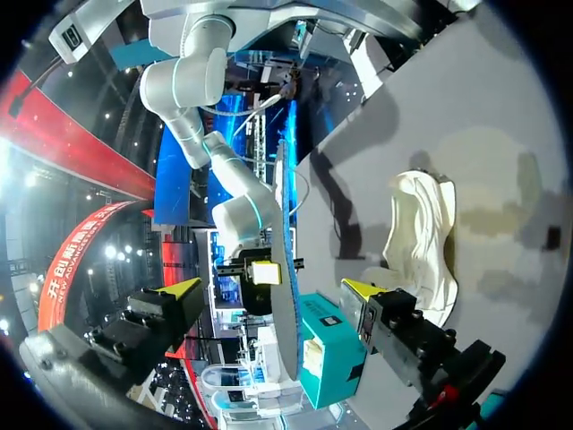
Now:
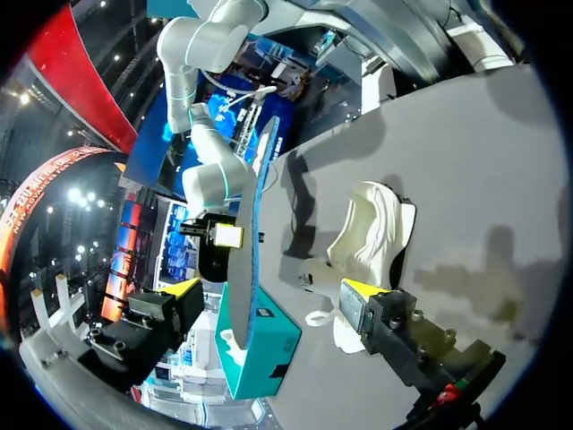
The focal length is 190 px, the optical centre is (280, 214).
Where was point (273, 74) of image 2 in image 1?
[262, 80]
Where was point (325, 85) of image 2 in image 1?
[316, 73]
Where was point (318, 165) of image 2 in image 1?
[342, 158]
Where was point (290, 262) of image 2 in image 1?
[344, 267]
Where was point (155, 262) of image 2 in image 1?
[207, 292]
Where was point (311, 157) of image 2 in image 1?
[332, 152]
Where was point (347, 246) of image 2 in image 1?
[400, 245]
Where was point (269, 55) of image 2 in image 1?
[252, 64]
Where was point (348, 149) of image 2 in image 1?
[368, 136]
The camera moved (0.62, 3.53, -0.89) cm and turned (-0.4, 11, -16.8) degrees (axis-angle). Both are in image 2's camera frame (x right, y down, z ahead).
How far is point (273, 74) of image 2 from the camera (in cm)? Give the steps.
Match in image 1: (262, 80)
Lens distortion: too large to triangulate
Estimated depth ≈ 313.2 cm
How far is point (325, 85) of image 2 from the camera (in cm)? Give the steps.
Match in image 1: (316, 73)
Lens distortion: too large to triangulate
Estimated depth ≈ 234.6 cm
